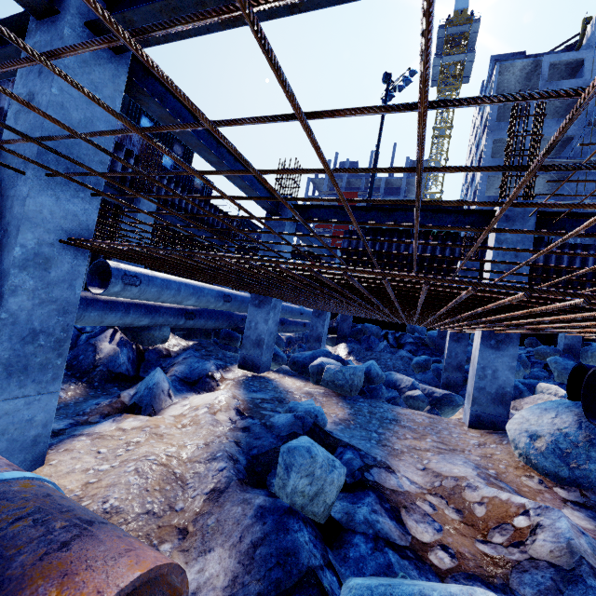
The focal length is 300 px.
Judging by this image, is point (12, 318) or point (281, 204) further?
point (281, 204)

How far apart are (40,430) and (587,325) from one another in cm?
482

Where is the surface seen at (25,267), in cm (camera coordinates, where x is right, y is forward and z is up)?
(-239, 262, 27)

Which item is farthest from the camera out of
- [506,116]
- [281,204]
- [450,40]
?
[450,40]

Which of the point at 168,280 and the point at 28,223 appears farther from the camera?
the point at 168,280

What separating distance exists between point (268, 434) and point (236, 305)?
614cm

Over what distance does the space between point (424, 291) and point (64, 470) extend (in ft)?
12.1

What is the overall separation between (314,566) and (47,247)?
3394 millimetres

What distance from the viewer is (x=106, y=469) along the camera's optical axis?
2908 millimetres

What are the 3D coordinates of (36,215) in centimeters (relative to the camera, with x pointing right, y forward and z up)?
(-231, 264, 73)

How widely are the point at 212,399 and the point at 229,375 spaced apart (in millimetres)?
2239

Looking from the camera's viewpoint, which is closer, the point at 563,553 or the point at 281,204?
the point at 563,553

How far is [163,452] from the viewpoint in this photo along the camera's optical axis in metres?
3.13

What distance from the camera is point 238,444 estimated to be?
3369mm

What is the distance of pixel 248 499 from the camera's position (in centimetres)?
240

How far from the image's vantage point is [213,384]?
20.9 ft

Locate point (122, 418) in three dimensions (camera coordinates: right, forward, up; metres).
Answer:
(-2.44, 4.14, -1.67)

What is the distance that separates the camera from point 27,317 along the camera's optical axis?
2682 mm

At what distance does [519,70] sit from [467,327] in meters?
42.6

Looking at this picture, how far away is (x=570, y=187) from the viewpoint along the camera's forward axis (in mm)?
28688

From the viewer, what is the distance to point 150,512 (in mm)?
2396

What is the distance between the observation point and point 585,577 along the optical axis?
2.03 meters

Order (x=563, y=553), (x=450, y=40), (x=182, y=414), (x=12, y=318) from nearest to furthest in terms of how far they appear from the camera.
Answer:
(x=563, y=553) < (x=12, y=318) < (x=182, y=414) < (x=450, y=40)
